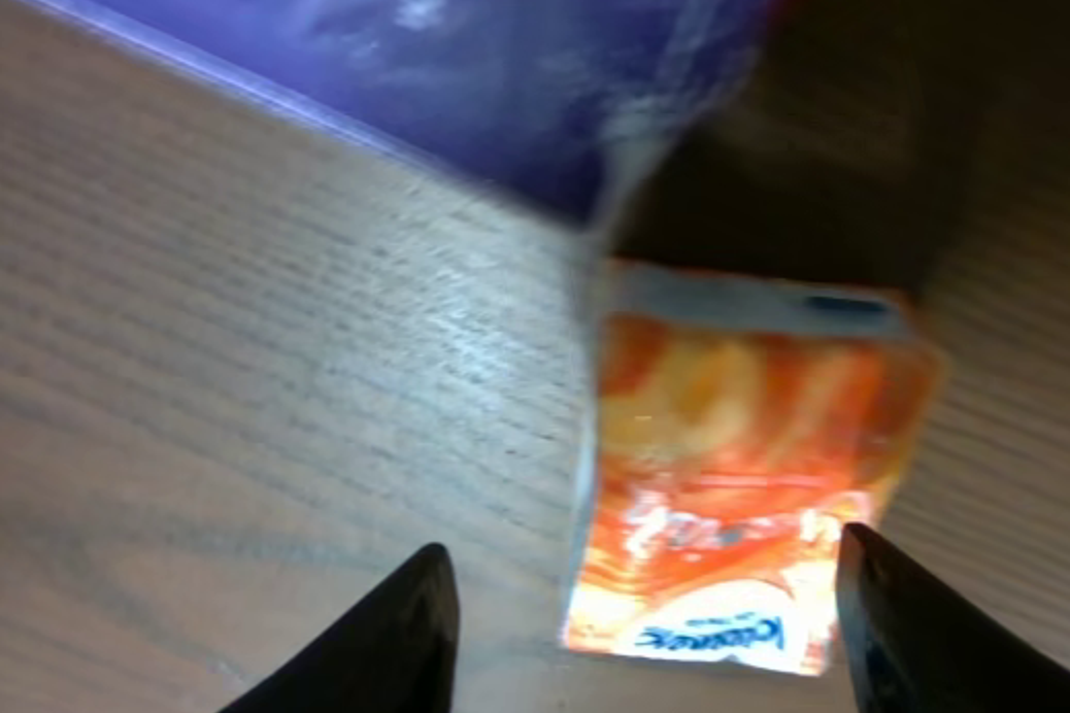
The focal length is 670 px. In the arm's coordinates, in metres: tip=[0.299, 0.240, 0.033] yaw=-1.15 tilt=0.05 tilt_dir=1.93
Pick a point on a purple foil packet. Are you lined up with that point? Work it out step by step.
Purple foil packet: at (495, 77)
Spot straight below the gripper: (633, 532)
Error right in the image ≈ -0.023 m
Error up in the image ≈ 0.066 m
Image right, in the arm's axes = (cos(yaw), sin(yaw)) = (cos(-1.15), sin(-1.15)) = (0.408, -0.913)
Image up, in the arm's axes = (-sin(yaw), cos(yaw)) = (0.913, 0.408)
Move = error right · image right + error up · image up = -0.023 · (0.408, -0.913) + 0.066 · (0.913, 0.408) = (0.051, 0.048) m
Target = tip + move = (0.299, 0.240) + (0.051, 0.048) = (0.350, 0.288) m
Length of the move = √(0.051² + 0.048²) = 0.070 m
Lined up (within 0.02 m)? 0.070 ≥ 0.02, so no
